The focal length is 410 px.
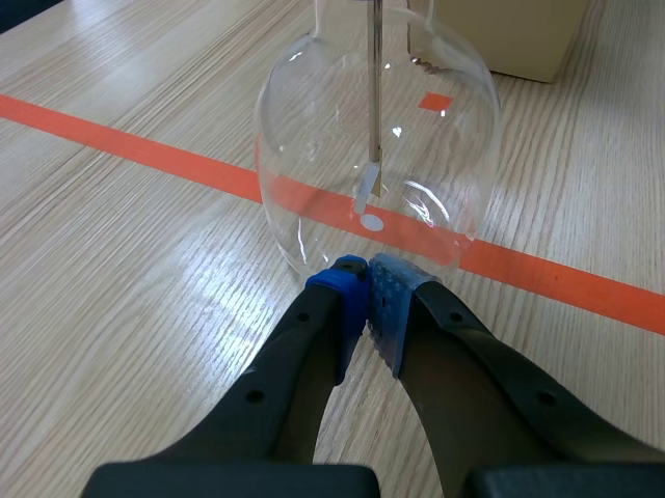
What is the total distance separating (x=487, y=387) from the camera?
8.3cm

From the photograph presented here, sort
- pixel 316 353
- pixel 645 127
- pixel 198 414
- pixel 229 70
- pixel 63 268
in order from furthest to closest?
pixel 229 70, pixel 645 127, pixel 63 268, pixel 198 414, pixel 316 353

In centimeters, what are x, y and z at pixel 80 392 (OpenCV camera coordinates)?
(-10.4, 5.5, 16.4)

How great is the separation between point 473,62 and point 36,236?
0.945ft

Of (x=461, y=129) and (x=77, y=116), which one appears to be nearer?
(x=461, y=129)

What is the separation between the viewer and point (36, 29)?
0.364 metres

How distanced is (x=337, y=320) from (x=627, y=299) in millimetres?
138

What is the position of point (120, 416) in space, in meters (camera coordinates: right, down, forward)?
(-0.084, 0.062, 0.158)

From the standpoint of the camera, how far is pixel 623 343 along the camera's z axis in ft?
0.531

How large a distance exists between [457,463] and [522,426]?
32 millimetres

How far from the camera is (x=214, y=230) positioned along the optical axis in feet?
0.689

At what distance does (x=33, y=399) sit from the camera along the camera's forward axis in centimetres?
16.4

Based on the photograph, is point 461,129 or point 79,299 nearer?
point 79,299

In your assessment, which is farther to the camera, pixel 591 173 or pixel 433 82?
pixel 433 82

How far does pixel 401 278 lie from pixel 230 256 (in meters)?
0.109

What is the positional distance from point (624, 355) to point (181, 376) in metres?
0.178

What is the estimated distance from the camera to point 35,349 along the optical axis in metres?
0.177

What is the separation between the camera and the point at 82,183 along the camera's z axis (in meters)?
0.238

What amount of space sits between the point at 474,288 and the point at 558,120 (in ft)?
0.455

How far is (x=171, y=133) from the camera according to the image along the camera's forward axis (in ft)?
0.856

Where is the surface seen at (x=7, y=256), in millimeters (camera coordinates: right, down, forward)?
(-170, 0, 209)

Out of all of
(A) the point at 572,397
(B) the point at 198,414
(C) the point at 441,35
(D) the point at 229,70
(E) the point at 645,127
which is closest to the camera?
(A) the point at 572,397

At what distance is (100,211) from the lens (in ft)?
0.732
